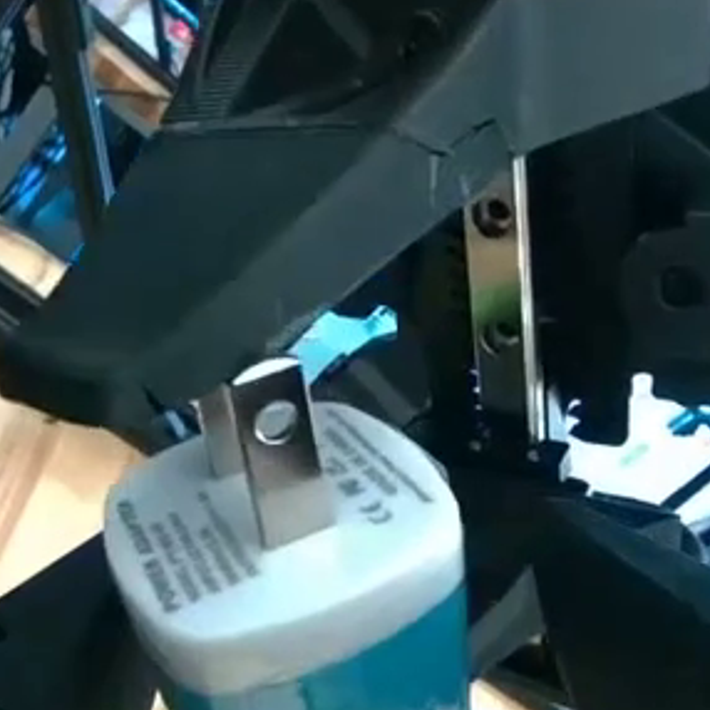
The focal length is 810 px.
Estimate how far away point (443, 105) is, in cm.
7.1
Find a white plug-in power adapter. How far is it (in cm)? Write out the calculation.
Position in the image: (284, 530)
Opposite edges: (164, 672), (460, 539)
Apparent size = √((460 − 164)² + (672 − 539)²) = 325 px
Actual size ≈ 2.7 cm
Distance from the camera = focal length × actual size ÷ apparent size = 810 × 2.7 ÷ 325 = 6.7 cm
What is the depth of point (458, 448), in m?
0.14
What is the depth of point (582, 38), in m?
0.08
